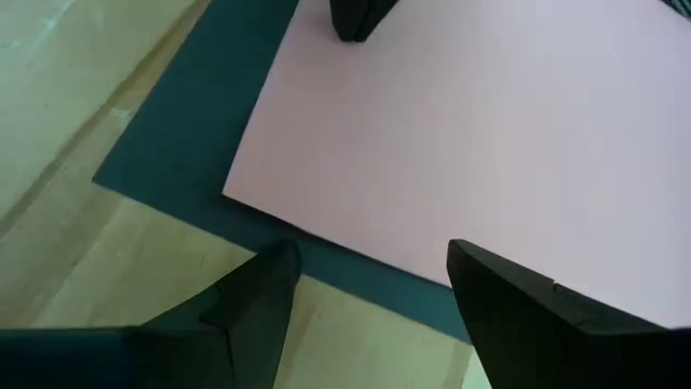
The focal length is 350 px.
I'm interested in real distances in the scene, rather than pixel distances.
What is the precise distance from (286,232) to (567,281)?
0.463ft

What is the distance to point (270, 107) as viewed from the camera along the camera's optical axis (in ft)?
0.38

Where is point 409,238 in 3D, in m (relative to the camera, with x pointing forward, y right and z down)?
(0.131, 0.025, 0.016)

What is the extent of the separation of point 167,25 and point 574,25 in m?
0.22

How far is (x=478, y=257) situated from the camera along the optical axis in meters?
0.09

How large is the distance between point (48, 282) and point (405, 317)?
0.10 metres

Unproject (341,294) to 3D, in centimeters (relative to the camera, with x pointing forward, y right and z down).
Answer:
(11.5, -0.1, 3.3)

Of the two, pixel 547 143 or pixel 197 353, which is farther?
pixel 547 143

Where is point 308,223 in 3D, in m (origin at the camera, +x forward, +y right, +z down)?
(0.114, -0.011, 0.009)

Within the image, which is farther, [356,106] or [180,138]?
[356,106]

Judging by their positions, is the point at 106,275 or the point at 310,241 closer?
the point at 106,275

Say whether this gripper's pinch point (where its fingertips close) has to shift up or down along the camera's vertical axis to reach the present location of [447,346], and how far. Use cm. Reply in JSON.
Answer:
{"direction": "down", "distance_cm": 3.8}

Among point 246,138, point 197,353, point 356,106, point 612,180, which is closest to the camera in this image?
point 197,353

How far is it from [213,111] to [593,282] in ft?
0.63

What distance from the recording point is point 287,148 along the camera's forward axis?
115mm

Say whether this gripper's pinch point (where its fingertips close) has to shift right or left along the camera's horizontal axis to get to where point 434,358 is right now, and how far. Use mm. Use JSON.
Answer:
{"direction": "right", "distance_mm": 23}

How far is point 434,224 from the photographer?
0.14 metres

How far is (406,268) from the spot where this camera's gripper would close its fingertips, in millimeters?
24

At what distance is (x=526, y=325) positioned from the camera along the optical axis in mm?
69

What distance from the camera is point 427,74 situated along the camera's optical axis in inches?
5.84

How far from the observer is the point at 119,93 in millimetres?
95

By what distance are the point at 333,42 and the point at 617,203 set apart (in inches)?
7.19

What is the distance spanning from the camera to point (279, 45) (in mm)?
119

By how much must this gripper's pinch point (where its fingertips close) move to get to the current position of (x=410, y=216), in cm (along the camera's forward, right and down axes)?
(2.3, 1.5, -1.0)

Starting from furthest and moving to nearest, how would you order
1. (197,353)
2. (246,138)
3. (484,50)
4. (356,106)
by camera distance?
(484,50)
(356,106)
(246,138)
(197,353)

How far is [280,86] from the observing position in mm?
117

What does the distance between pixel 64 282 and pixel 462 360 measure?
130 millimetres
